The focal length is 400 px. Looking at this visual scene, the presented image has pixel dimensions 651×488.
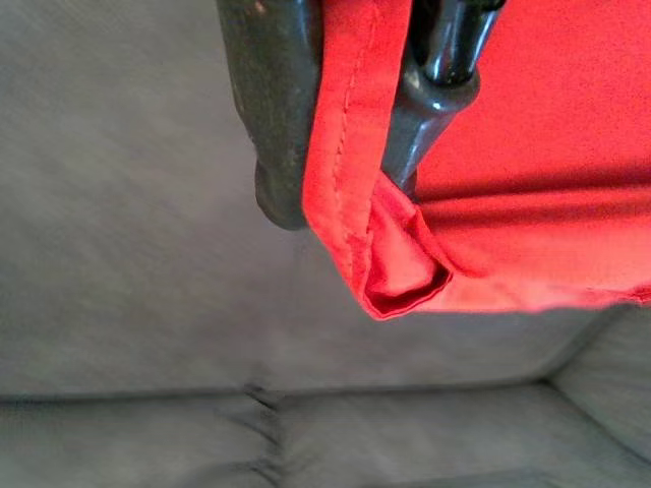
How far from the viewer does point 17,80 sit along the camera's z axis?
10.38 inches

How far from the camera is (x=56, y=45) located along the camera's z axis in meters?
0.26

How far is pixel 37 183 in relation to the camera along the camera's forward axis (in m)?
0.30

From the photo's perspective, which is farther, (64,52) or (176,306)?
(176,306)

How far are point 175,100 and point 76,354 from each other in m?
0.32

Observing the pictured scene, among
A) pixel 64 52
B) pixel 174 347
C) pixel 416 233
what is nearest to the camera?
pixel 416 233

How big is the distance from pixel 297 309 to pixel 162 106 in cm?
25.9

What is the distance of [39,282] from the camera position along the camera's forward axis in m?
0.36

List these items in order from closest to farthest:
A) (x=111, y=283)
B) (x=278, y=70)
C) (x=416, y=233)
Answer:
(x=278, y=70)
(x=416, y=233)
(x=111, y=283)

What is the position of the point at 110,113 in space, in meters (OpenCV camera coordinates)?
(-0.157, -0.094, 0.286)

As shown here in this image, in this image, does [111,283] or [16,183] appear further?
[111,283]

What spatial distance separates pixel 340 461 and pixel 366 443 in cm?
4.2

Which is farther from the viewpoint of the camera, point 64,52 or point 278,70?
point 64,52

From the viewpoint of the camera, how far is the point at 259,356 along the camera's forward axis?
1.717 feet

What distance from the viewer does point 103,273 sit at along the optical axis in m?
0.37

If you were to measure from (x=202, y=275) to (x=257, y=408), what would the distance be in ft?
0.86

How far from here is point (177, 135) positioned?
307mm

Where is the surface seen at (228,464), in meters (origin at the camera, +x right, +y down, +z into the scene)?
(-0.129, 0.281, 0.513)

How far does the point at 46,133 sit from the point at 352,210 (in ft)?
1.02

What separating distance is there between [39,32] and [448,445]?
630 mm

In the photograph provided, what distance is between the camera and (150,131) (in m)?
0.30

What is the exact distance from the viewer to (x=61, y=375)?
461 mm

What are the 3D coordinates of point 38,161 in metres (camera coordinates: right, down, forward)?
(-0.214, -0.061, 0.293)
